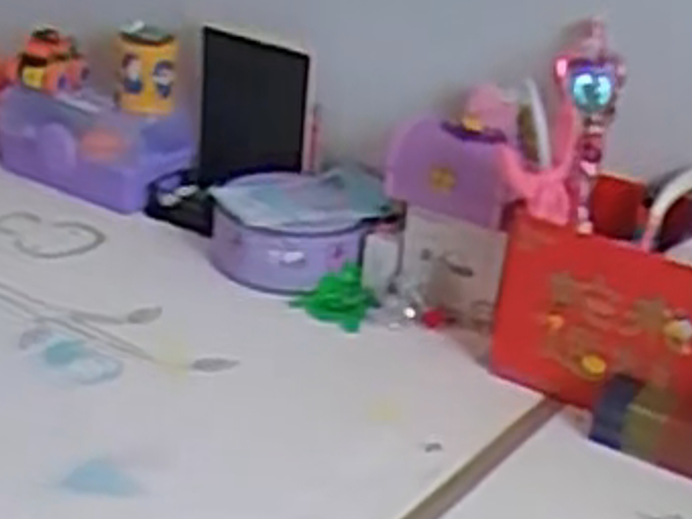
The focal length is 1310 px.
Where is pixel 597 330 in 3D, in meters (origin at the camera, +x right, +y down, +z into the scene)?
(0.273, 0.078, 1.417)

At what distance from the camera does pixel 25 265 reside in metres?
1.582

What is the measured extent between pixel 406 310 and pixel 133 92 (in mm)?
512

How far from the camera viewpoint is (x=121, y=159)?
170.5 cm

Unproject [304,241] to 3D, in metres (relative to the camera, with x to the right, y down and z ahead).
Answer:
(-0.050, -0.022, 1.571)

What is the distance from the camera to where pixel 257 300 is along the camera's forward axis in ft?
5.161

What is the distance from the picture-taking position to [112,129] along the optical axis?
1713mm

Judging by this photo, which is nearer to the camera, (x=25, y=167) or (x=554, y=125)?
(x=554, y=125)

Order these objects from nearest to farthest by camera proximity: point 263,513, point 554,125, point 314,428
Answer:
point 263,513 → point 314,428 → point 554,125

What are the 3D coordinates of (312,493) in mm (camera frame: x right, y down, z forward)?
(-32, 222, 1234)

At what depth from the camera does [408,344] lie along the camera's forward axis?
59.42 inches

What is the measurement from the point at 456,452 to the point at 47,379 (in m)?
0.443

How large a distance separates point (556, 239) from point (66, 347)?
54.5 centimetres

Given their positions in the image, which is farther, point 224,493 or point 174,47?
point 174,47

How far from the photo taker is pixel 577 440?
1373mm

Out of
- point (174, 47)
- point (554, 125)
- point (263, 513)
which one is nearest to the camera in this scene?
point (263, 513)

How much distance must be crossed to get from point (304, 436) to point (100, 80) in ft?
2.170

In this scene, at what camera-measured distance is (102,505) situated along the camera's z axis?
119.5cm

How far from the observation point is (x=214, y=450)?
1258 mm

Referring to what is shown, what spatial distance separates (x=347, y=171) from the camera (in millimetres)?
1672

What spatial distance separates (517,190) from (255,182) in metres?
0.349

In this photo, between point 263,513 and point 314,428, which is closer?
point 263,513

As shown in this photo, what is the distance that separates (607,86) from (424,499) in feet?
1.715
